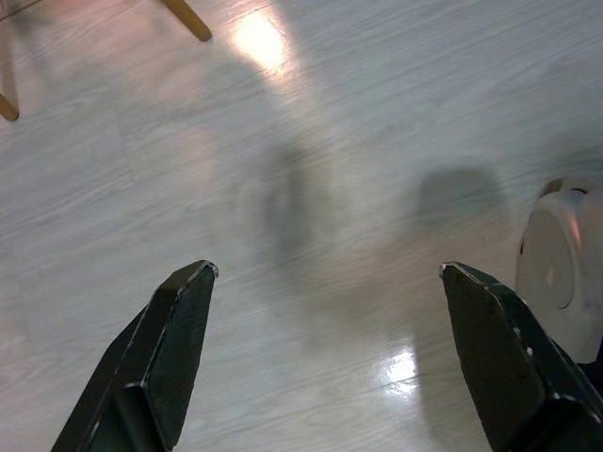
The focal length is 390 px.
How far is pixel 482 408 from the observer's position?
0.085 metres

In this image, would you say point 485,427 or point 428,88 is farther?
point 428,88

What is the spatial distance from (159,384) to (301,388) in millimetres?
452

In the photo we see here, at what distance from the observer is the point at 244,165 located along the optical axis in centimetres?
54.5

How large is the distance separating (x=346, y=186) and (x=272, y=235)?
11.9 cm

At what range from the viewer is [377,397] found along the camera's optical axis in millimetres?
468

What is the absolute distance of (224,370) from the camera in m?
0.509

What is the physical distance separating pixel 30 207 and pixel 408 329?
606mm

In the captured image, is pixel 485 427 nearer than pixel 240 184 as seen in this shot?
Yes

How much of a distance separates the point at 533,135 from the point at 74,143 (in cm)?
66.7

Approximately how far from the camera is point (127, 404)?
66mm

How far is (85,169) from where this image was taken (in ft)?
1.967

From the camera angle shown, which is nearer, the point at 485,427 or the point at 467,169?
the point at 485,427

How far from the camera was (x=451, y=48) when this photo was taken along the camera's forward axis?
50.4cm

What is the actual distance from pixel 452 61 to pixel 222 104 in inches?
12.72

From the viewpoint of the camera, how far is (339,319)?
489 mm

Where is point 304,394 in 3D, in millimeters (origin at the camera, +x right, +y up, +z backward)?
(1, -216, -485)

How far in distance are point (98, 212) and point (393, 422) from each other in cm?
51.0

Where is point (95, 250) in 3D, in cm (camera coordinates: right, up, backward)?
(-31.6, -3.9, -58.0)

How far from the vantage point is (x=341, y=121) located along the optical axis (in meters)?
0.524

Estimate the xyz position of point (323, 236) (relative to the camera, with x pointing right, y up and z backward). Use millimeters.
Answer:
(26, -17, -511)
